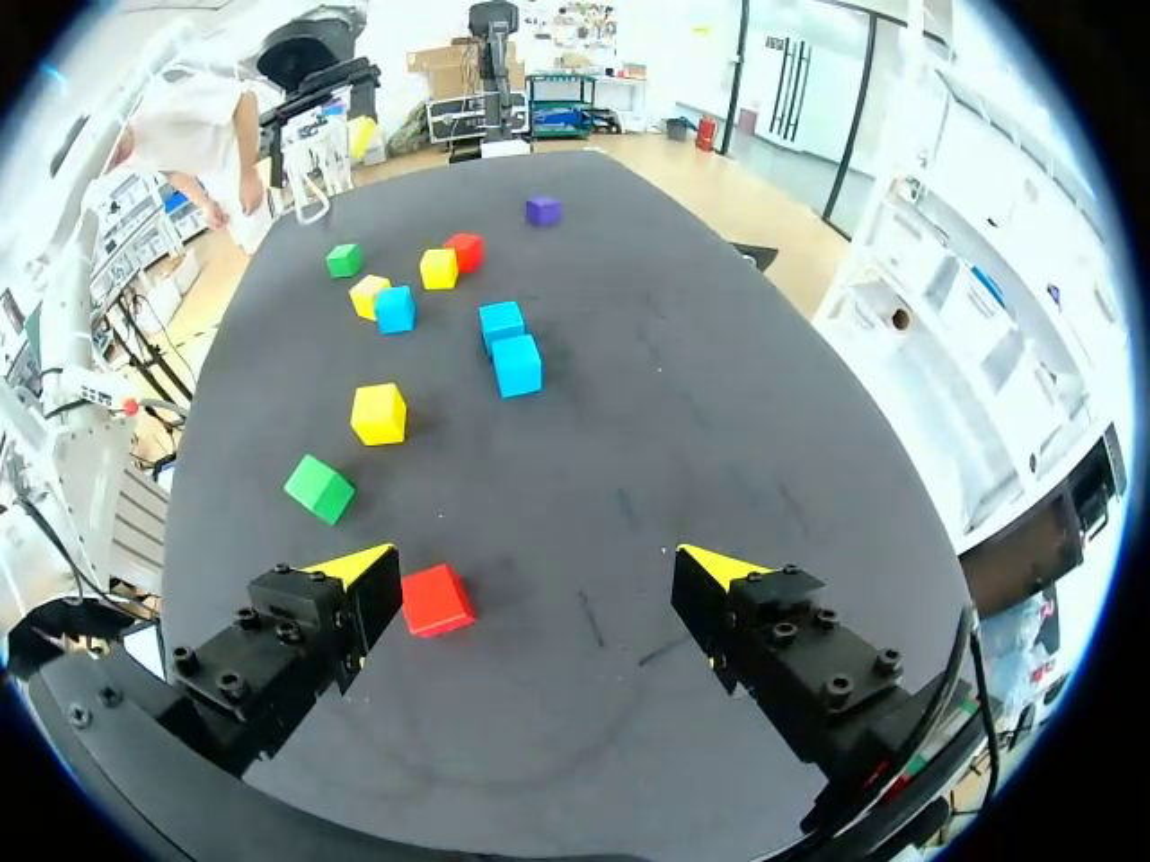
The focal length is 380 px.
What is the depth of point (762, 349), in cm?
31.5
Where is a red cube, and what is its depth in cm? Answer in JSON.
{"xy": [437, 606], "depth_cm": 16.4}
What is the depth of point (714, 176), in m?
2.780
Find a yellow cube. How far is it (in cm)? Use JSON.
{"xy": [378, 412], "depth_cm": 23.1}
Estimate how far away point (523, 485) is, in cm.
23.7
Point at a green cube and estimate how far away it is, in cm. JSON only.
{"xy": [313, 485], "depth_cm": 19.8}
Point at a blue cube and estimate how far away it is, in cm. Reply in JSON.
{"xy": [516, 360], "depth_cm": 25.7}
